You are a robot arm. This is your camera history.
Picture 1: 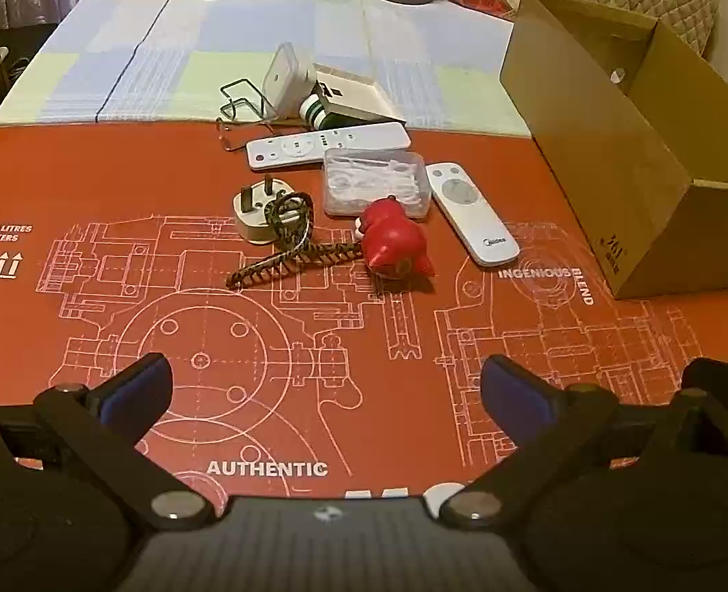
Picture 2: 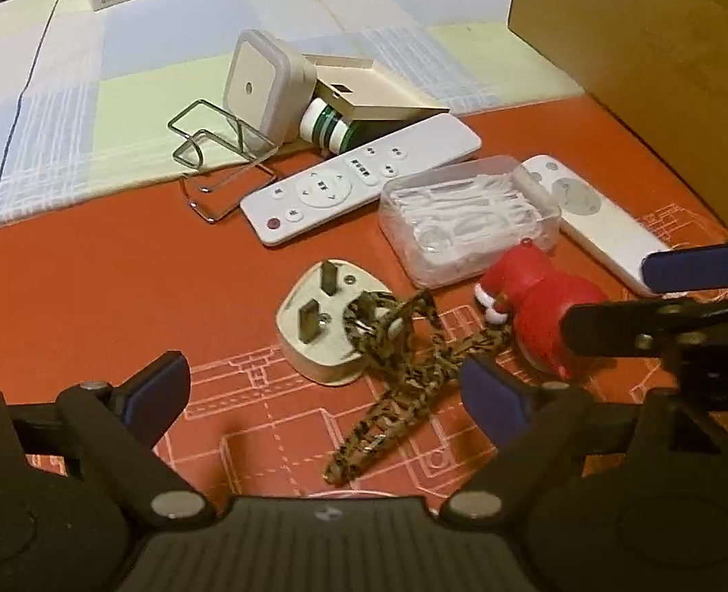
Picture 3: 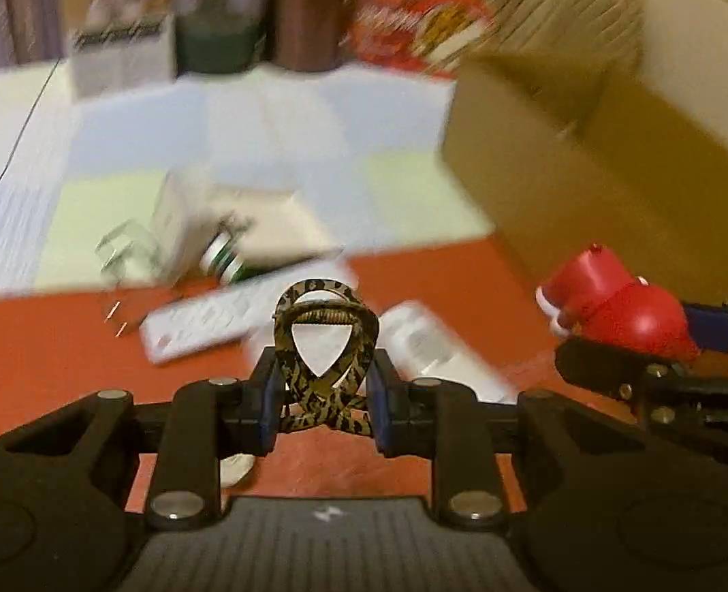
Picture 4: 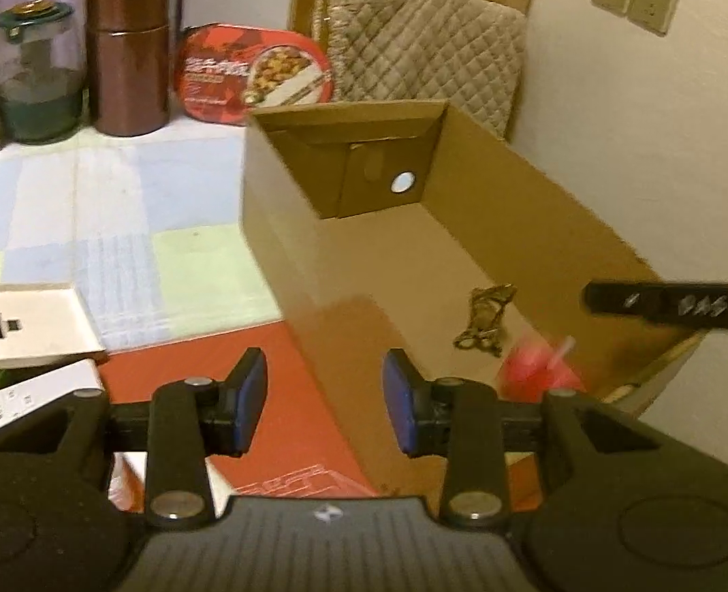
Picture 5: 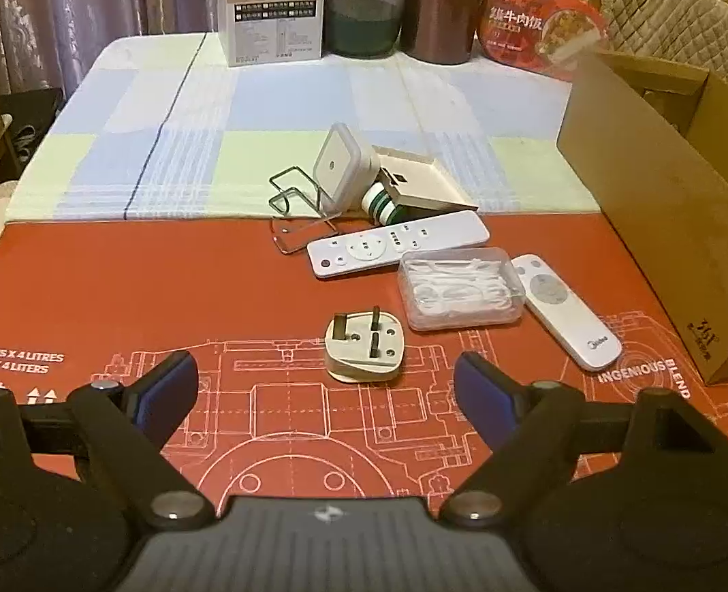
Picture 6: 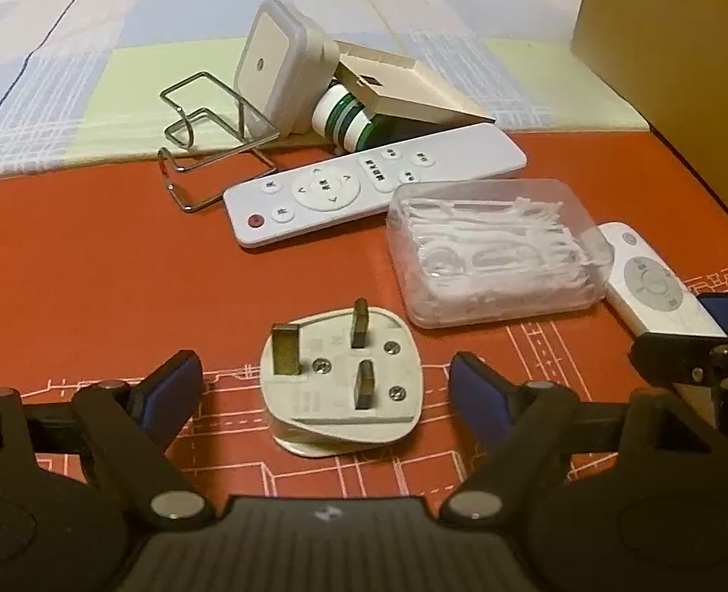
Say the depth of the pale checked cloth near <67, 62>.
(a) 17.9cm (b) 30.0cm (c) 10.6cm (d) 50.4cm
(b)
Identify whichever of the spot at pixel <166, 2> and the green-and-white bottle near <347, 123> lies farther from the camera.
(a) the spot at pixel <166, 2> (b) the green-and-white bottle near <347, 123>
(a)
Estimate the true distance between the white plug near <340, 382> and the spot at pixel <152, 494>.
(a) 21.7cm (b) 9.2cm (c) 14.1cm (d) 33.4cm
(b)
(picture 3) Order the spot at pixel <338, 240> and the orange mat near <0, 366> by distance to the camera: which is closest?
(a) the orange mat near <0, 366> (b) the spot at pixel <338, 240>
(a)
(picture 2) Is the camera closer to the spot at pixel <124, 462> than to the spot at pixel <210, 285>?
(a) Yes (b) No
(a)
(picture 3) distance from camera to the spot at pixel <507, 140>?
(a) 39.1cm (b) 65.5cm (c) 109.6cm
(a)
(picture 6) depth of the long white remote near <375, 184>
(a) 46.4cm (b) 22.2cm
(b)
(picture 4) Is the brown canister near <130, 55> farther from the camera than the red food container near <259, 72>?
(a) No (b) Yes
(a)
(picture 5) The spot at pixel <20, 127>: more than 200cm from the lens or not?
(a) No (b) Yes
(a)
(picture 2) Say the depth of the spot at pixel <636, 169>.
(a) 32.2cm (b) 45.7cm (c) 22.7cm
(a)
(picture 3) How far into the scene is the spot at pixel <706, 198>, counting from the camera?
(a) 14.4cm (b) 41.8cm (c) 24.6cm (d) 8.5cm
(b)
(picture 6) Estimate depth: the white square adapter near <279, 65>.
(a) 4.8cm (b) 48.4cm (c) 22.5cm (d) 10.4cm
(c)
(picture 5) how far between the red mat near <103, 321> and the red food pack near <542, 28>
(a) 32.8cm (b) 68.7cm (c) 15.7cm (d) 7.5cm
(b)
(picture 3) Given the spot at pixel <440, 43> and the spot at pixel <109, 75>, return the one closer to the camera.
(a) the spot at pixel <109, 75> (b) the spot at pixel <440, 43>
(a)
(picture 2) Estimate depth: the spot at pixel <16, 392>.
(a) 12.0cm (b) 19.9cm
(b)
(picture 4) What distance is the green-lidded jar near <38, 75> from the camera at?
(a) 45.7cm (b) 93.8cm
(a)
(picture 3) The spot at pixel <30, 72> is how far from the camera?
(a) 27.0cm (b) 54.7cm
(b)
